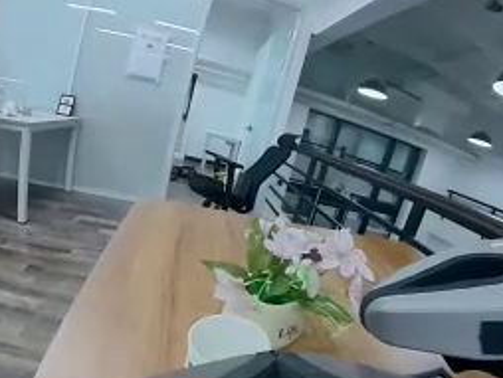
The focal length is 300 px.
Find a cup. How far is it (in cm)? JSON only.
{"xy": [214, 339], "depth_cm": 28.7}
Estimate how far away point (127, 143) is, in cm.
281.5
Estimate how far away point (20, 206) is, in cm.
183.6
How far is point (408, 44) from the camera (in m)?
3.928
